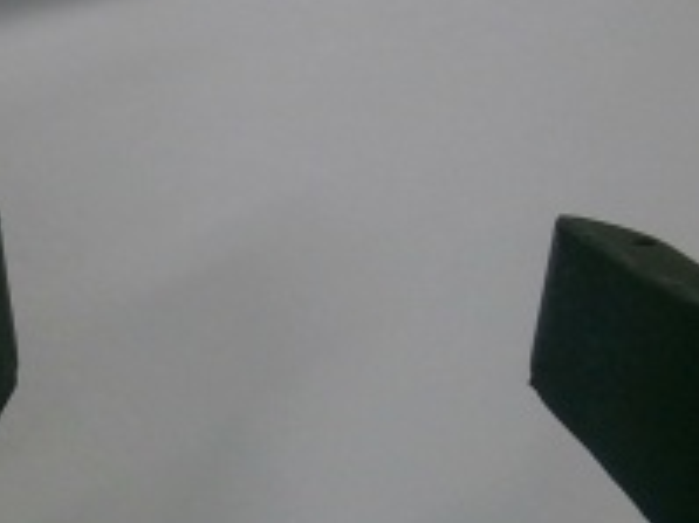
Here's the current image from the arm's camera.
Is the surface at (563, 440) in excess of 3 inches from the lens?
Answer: Yes.
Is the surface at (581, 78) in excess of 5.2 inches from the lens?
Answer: Yes.
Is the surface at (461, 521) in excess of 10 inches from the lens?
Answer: No.
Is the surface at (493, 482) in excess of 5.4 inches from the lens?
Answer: Yes.
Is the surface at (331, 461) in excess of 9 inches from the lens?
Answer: No.
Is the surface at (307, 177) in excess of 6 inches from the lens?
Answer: Yes.
